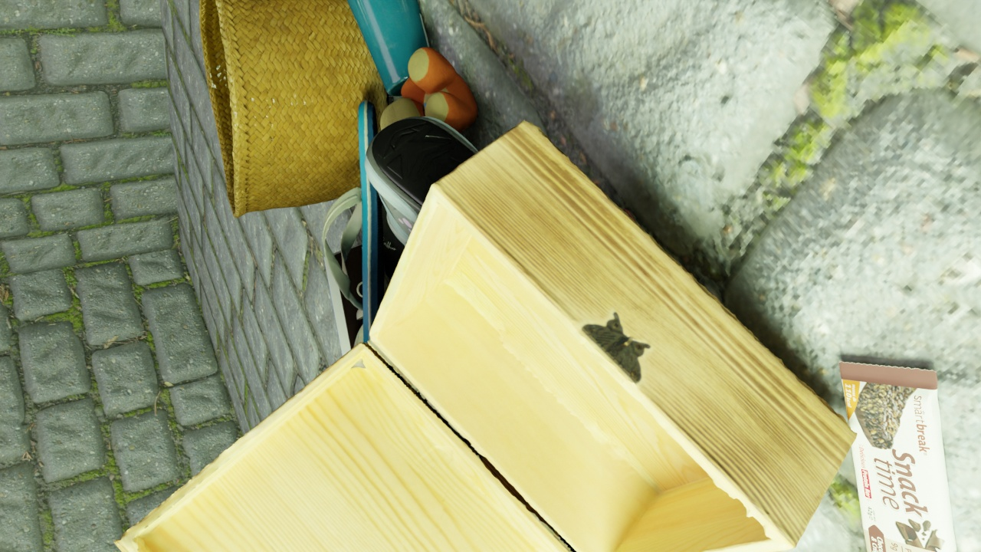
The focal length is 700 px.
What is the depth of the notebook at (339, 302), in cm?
102.6
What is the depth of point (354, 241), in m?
0.784
